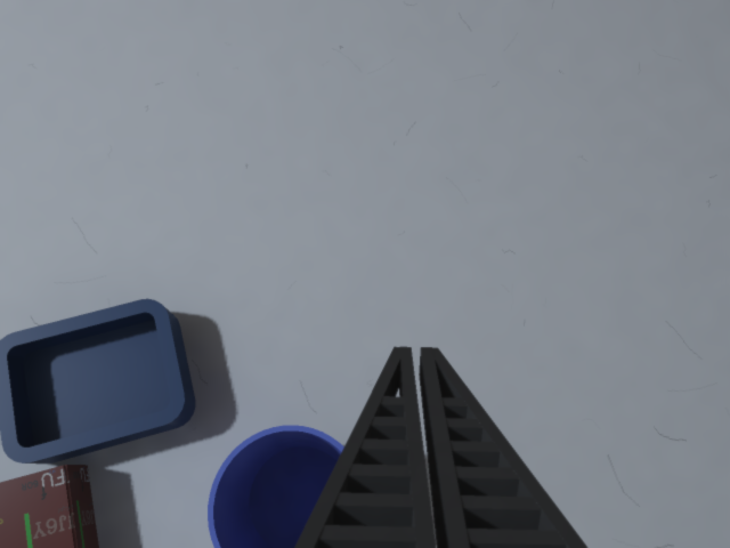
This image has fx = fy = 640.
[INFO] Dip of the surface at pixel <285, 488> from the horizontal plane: 0°
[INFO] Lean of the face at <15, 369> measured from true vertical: 0°
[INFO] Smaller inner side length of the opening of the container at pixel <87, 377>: 43 millimeters
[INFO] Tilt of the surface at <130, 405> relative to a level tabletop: 0°
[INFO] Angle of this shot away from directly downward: 17°
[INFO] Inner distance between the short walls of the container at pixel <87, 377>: 62 millimeters
